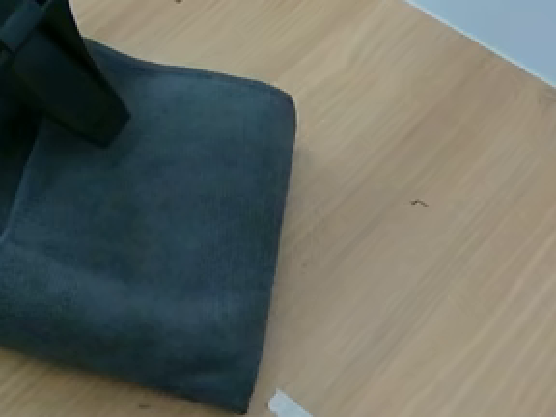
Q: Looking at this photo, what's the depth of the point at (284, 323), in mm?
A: approx. 381 millimetres
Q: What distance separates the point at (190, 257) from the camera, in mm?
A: approx. 351 millimetres
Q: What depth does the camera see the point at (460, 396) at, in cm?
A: approx. 37 centimetres
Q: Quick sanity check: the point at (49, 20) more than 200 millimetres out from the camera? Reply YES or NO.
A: YES
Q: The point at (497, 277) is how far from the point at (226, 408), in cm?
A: approx. 17 centimetres
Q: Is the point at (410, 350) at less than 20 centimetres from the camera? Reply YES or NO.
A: NO
